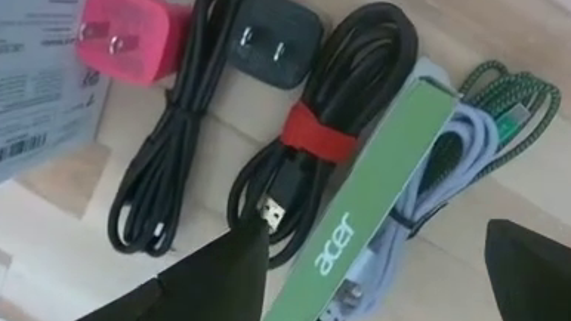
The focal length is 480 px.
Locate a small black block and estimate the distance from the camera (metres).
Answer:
[272, 40], 0.183 metres

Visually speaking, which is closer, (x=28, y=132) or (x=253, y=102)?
(x=28, y=132)

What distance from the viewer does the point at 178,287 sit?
0.073 metres

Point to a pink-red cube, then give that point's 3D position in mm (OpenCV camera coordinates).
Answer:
[124,33], at (-62, -49, 193)

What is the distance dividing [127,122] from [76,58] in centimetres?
4.8

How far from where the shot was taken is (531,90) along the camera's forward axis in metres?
0.192

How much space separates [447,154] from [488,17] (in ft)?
0.204

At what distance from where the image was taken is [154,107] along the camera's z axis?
241mm

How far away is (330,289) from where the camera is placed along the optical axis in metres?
0.156

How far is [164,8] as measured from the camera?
190mm

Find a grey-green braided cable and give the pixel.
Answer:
[545, 113]

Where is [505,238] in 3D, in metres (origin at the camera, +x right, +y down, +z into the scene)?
(0.044, 0.016, 0.092)

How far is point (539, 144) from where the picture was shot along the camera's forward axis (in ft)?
0.695

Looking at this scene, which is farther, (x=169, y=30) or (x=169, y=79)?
(x=169, y=79)

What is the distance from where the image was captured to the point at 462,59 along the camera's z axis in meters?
0.206

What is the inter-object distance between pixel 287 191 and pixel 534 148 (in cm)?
11.6

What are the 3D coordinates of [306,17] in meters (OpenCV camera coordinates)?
(0.008, -0.054, 0.180)

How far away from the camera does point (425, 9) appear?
20.3cm

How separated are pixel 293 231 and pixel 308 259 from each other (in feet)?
0.229

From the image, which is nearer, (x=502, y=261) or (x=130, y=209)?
(x=502, y=261)
